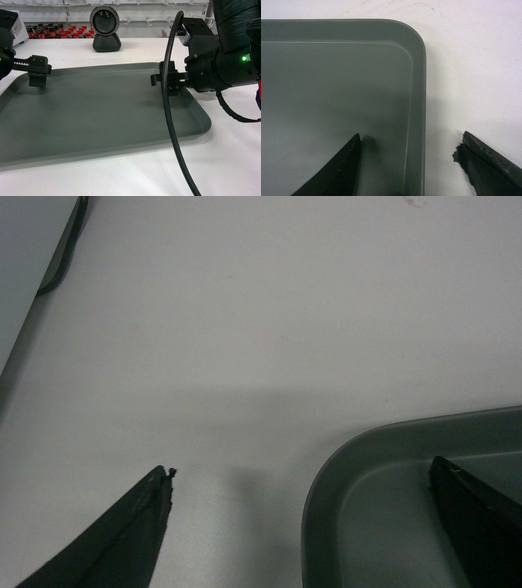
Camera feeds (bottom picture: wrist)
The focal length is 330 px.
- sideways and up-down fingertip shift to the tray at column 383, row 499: Right: 3 centimeters, down: 1 centimeter
